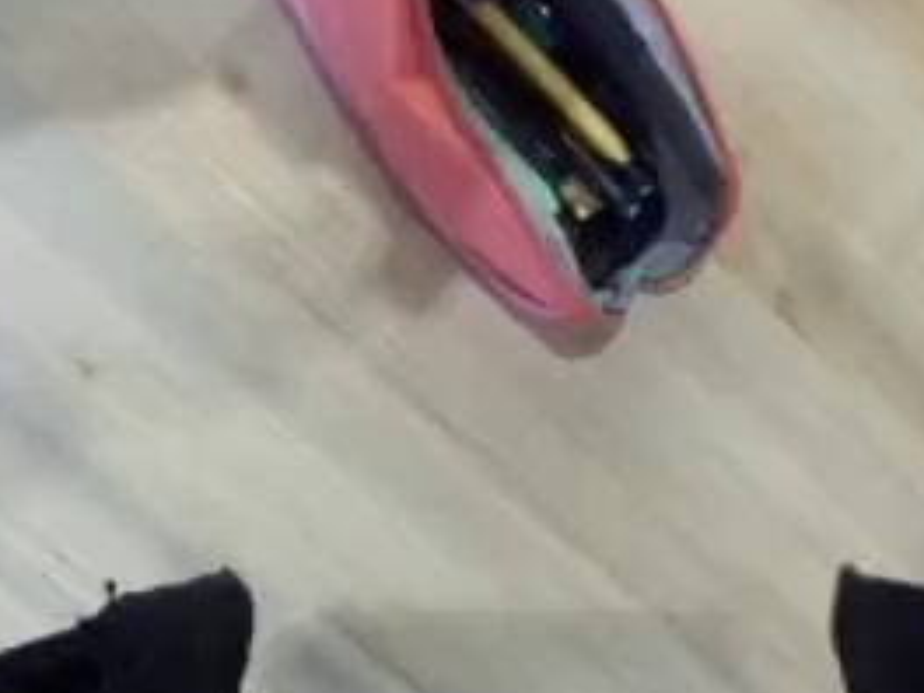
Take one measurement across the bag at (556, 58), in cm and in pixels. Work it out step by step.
Physical span ≈ 12.1 cm
Endpoints: (381, 155), (656, 3)
Span in the image = √((656 − 381)² + (155 − 3)²) = 314 px
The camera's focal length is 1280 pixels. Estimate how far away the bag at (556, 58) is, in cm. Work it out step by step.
Depth = focal length × physical span / span in the image = 1280 × 12.1 / 314 = 49.3 cm
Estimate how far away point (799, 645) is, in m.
0.564
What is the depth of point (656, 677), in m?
0.552
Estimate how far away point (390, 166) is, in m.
0.520
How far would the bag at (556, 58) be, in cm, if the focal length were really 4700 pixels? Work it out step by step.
Depth = focal length × physical span / span in the image = 4700 × 12.1 / 314 = 181.1 cm
